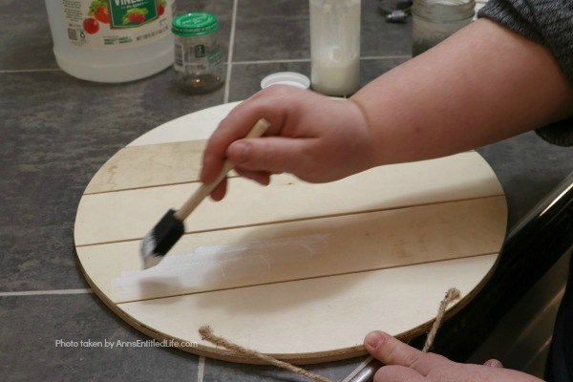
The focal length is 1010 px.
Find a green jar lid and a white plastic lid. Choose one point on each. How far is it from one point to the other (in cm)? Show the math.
Green jar lid: pixel (194, 24), depth ≈ 106.1 cm
White plastic lid: pixel (286, 79), depth ≈ 111.4 cm
Difference across the image ≈ 11.0 cm
Depth difference = 111.4 − 106.1 = 5.3 cm
Total distance = √(difference across the image² + depth difference²) = √(11.0² + 5.3²) = 12.2 cm
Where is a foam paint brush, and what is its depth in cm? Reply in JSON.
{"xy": [178, 218], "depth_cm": 82.8}
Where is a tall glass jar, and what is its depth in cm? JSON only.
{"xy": [198, 53], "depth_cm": 108.5}
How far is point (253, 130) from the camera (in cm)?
82.3
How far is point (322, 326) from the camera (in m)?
0.81
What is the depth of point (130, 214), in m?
0.91
